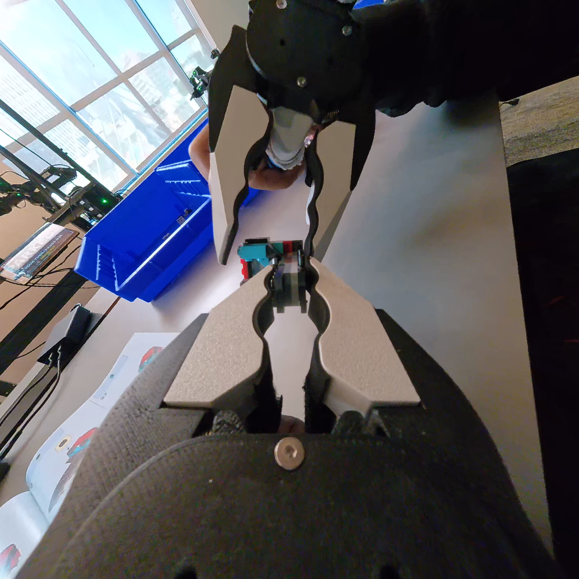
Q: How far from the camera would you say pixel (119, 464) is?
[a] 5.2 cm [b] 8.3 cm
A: [a]
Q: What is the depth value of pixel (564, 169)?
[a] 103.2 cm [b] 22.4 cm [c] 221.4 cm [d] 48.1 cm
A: [b]
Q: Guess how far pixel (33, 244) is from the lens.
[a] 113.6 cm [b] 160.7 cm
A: [a]
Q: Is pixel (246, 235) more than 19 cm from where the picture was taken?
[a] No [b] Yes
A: [b]
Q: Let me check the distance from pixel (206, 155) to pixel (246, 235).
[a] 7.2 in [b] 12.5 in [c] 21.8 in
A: [a]
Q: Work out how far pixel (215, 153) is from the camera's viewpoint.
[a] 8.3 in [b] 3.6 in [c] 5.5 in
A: [c]
